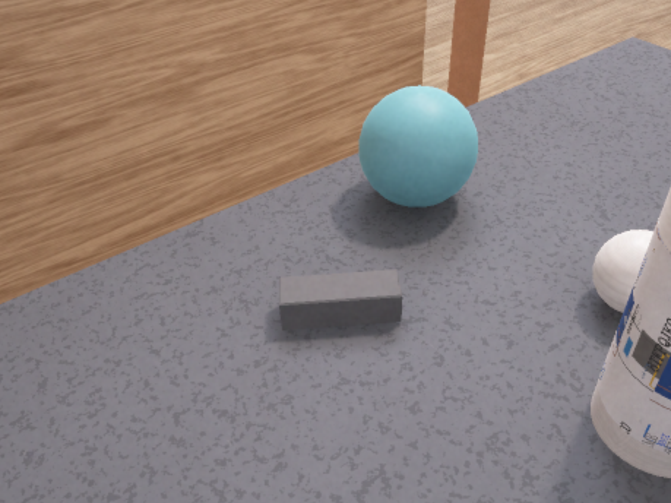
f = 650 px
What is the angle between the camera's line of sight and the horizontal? 40°
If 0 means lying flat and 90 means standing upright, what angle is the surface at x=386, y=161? 77°
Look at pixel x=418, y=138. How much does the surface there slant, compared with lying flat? 51°
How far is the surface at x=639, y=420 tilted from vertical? 0°
